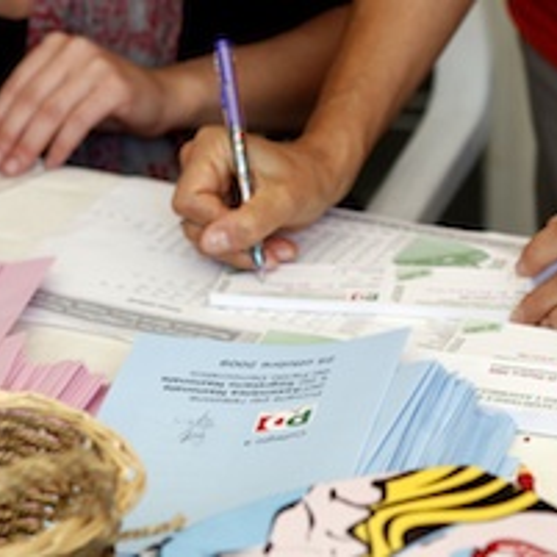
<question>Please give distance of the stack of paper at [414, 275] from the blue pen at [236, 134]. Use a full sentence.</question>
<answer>In the real scene, the stack of paper at [414, 275] and the blue pen at [236, 134] are separated by 0.14 metres, point to point.</answer>
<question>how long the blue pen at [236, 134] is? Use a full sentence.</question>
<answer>Tip to tip, the blue pen at [236, 134] measures about 0.14 metres.</answer>
